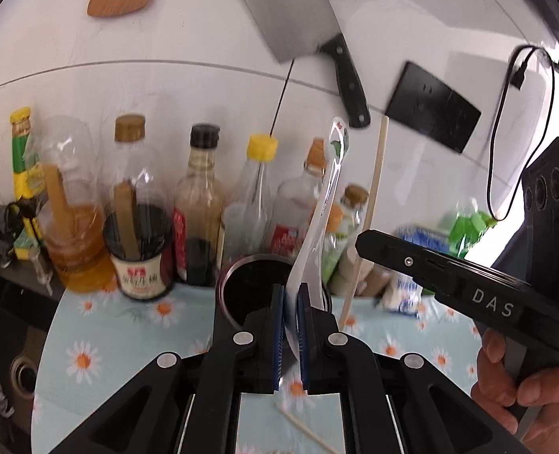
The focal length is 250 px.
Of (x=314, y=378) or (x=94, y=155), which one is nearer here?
(x=314, y=378)

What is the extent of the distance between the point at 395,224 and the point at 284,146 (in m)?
0.257

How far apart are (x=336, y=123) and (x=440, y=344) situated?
1.632 ft

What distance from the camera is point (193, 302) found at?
350 mm

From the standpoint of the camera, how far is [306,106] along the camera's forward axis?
10.88 inches

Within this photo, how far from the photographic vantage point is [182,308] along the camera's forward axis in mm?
338

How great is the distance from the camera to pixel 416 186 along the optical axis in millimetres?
368

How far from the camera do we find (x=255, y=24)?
203mm

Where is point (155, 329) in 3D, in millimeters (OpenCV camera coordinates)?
(-179, 145, 298)

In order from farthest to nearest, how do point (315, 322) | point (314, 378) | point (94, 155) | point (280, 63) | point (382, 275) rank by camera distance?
1. point (382, 275)
2. point (94, 155)
3. point (280, 63)
4. point (315, 322)
5. point (314, 378)

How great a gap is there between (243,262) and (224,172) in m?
0.145

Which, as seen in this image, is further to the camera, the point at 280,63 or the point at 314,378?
the point at 280,63

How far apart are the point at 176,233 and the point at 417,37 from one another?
1.347ft

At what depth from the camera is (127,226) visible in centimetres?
22.8

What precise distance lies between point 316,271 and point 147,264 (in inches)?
9.38

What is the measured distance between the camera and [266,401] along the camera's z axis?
263 mm

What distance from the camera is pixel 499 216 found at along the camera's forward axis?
0.434 metres

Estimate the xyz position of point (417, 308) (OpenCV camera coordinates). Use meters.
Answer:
(0.283, 0.170, 0.431)

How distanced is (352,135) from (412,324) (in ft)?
1.243

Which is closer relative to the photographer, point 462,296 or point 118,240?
point 462,296

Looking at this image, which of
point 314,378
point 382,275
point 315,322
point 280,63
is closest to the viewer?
point 314,378

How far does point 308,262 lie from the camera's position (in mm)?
132

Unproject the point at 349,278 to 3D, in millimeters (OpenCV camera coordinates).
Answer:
(116, 86, 392)
